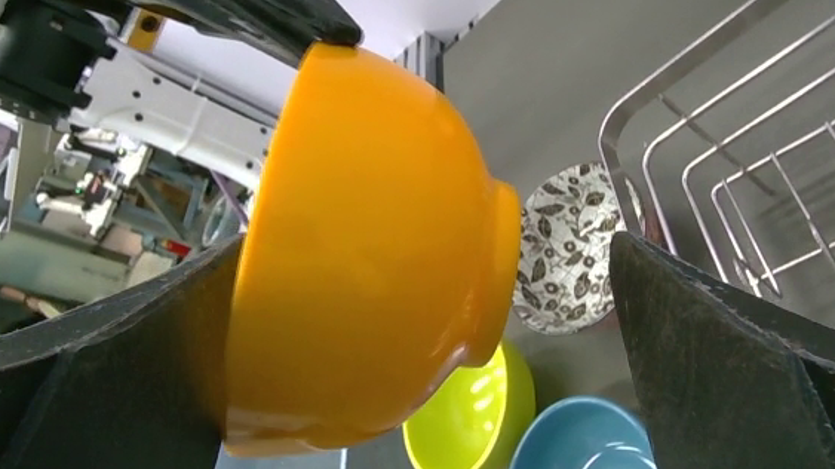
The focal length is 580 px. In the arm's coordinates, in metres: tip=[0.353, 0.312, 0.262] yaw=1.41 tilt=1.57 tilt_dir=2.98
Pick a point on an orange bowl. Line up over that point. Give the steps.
Orange bowl: at (375, 285)
Going straight down, the gripper lands at: (816, 424)
Error right in the picture ≈ 0.011 m (measured parallel to the ground, though from here the point appears left of the landing spot)
Error up in the picture ≈ -0.026 m (measured parallel to the ground, though from here the point appears above the landing spot)
Picture right, in the arm's axes = (cos(yaw), sin(yaw)) = (cos(1.41), sin(1.41)) = (0.160, 0.987)
Picture up, in the arm's axes = (-sin(yaw), cos(yaw)) = (-0.987, 0.160)
Move = error right · picture right + error up · picture up = 0.011 · (0.160, 0.987) + (-0.026) · (-0.987, 0.160) = (0.027, 0.007) m
New position = tip + move = (0.353, 0.312) + (0.027, 0.007) = (0.380, 0.319) m
Distance to move = √(0.027² + 0.007²) = 0.028 m
Lined up before the move (within 0.02 m)? 0.028 ≥ 0.02, so no
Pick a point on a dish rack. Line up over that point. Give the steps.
Dish rack: at (773, 152)
Going straight down, the gripper lands at: (816, 424)
Error right in the picture ≈ 0.034 m (measured parallel to the ground, though from here the point appears left of the landing spot)
Error up in the picture ≈ 0.150 m
Picture right, in the arm's axes = (cos(yaw), sin(yaw)) = (cos(1.41), sin(1.41)) = (0.160, 0.987)
Picture up, in the arm's axes = (-sin(yaw), cos(yaw)) = (-0.987, 0.160)
Move = error right · picture right + error up · picture up = 0.034 · (0.160, 0.987) + 0.150 · (-0.987, 0.160) = (-0.143, 0.058) m
New position = tip + move = (0.353, 0.312) + (-0.143, 0.058) = (0.210, 0.370) m
Distance to move = √((-0.143)² + 0.058²) = 0.154 m
Lined up before the move (within 0.02 m)? 0.154 ≥ 0.02, so no
